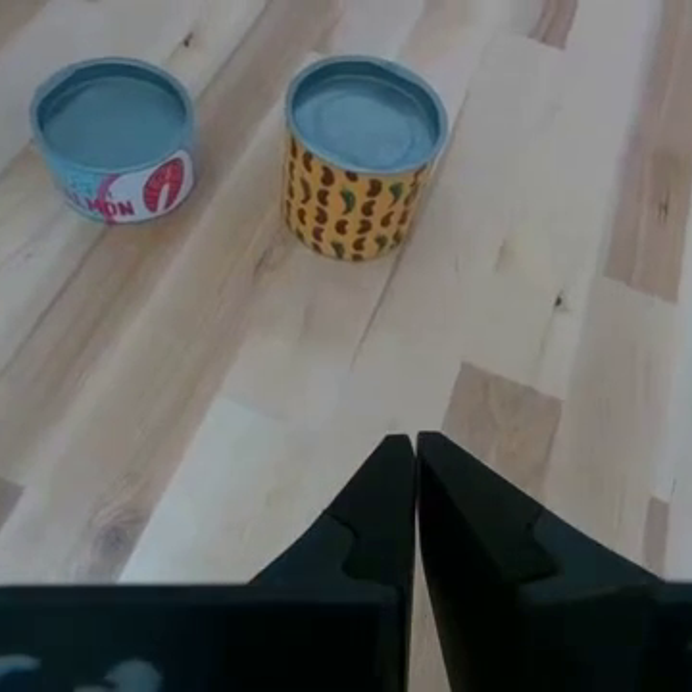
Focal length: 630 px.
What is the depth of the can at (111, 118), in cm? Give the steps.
Physical size ≈ 7.1 cm
Edge pixels: (110, 58), (115, 221)
Size in the image = √((115 − 110)² + (221 − 58)²) = 163 px
Depth = focal length × physical size / size in the image = 630 × 7.1 / 163 = 27.4 cm
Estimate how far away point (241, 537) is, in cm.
22.8
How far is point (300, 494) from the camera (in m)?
0.238
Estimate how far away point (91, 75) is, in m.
0.266
